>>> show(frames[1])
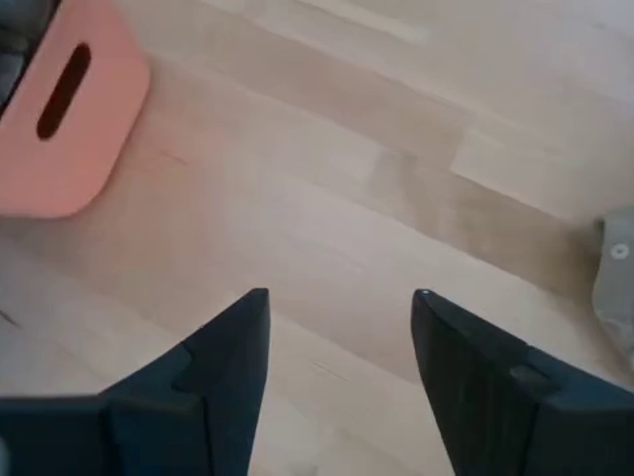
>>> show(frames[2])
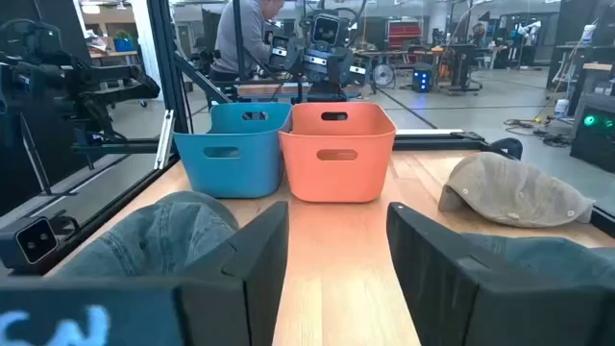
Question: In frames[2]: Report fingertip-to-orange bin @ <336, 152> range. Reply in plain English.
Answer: 0.346 m from the fingertips.

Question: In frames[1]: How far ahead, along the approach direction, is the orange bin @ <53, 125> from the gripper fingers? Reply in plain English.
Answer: I'd say 0.162 m.

